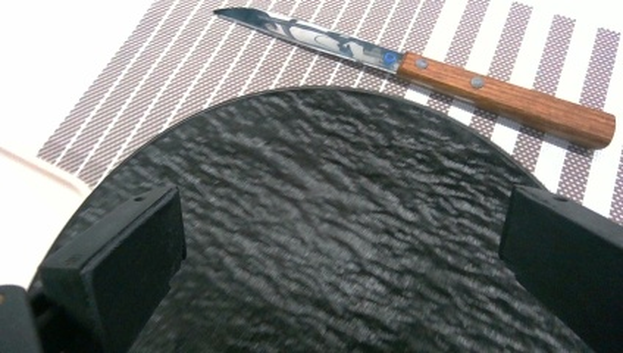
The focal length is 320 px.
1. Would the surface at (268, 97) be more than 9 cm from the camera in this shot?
yes
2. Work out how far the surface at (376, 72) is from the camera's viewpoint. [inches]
6.5
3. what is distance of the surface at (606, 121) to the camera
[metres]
0.139
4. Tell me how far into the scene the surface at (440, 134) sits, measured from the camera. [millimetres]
129
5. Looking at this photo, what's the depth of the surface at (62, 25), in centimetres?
18.0
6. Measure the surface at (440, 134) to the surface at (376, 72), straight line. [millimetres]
54
